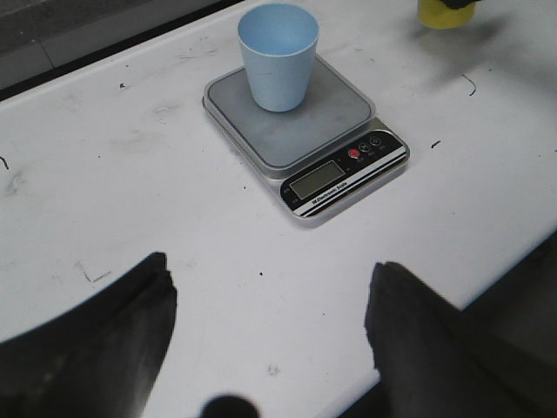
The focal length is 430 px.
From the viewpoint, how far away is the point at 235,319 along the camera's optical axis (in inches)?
14.36

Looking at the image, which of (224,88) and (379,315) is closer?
(379,315)

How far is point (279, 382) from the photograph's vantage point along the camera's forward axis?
336 mm

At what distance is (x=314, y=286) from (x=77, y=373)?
1.057 feet

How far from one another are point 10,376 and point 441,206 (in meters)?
0.41

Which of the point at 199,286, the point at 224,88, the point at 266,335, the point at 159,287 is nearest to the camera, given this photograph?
the point at 159,287

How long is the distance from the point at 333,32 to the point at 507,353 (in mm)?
561

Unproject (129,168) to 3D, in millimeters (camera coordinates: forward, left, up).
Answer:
(455, 159, 22)

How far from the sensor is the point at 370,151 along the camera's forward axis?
0.44 m

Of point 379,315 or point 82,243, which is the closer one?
point 379,315

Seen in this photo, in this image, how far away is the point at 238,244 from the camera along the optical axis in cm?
40.4

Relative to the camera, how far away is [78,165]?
45.8 cm

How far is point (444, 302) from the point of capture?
91 mm

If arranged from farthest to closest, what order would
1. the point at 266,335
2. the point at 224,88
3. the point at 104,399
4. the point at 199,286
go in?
the point at 224,88, the point at 199,286, the point at 266,335, the point at 104,399

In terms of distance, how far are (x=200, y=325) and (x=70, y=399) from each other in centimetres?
30.7

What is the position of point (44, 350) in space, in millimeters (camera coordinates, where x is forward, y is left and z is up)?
(69, 38, -26)

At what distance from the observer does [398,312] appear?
0.330ft

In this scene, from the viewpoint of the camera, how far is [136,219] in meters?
0.42

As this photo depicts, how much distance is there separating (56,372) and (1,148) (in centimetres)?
49.5

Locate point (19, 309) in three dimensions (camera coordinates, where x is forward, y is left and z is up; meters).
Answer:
(0.371, 0.224, -0.103)

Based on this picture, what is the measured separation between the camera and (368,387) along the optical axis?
1.100ft

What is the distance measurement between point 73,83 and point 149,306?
50.8 cm

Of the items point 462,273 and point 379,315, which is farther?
point 462,273
